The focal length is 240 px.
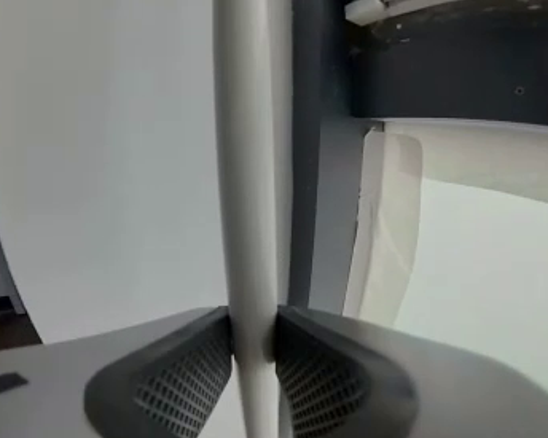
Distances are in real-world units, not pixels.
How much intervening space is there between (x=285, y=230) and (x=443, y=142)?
0.592ft

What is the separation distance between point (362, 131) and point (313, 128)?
6.3 centimetres

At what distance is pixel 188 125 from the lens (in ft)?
0.546

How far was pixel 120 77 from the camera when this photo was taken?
0.414 feet

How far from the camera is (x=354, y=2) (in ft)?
0.518

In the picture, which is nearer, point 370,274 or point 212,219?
point 212,219

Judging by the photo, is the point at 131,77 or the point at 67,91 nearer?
the point at 67,91

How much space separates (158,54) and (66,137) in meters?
0.086

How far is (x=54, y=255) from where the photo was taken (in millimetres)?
134

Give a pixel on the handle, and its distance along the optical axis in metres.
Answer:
(244, 110), 0.080 metres

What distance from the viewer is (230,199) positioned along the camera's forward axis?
9.1 centimetres

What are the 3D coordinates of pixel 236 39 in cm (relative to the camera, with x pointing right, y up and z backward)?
(-1.3, 6.4, -7.2)

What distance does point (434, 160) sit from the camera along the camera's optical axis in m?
0.212

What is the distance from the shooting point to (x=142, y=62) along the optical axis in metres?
0.131

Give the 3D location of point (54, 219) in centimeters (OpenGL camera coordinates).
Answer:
(-14.9, -0.4, -12.9)

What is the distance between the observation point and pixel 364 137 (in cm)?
23.6

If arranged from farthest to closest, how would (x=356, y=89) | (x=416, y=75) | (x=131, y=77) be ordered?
(x=356, y=89) > (x=416, y=75) > (x=131, y=77)
